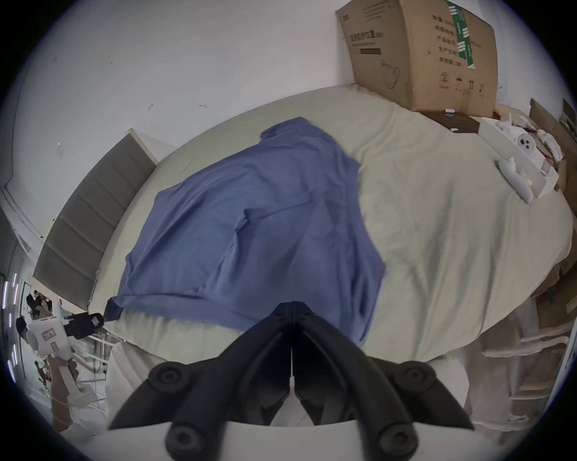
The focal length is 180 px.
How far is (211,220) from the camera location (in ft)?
1.13

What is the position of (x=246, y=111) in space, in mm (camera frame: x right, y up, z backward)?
(-262, 742, -913)

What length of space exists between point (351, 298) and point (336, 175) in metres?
0.22

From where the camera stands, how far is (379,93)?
55.2cm

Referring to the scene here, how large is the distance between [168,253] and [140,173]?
1.04 meters

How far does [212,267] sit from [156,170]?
1.07m

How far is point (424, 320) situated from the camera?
13.8cm

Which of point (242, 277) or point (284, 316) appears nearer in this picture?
point (284, 316)

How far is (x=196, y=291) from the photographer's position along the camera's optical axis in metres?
0.25

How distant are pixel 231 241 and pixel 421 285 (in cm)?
28.4

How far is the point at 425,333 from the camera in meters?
0.13

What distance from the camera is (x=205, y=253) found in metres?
0.30

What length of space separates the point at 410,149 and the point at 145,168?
146.5 cm

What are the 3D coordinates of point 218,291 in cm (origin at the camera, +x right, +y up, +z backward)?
(-10.2, -8.9, -23.6)

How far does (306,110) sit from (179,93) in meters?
0.85

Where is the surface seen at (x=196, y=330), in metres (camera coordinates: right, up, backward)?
(-0.138, -0.150, -0.213)

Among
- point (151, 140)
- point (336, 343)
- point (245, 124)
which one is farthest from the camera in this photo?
point (151, 140)

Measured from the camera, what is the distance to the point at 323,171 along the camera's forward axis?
0.32 meters

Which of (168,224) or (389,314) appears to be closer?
(389,314)

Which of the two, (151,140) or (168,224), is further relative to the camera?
(151,140)

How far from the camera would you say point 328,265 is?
0.699ft

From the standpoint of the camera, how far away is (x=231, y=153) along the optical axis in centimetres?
52.6

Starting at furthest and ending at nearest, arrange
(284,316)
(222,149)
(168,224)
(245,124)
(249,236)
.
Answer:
1. (245,124)
2. (222,149)
3. (168,224)
4. (249,236)
5. (284,316)
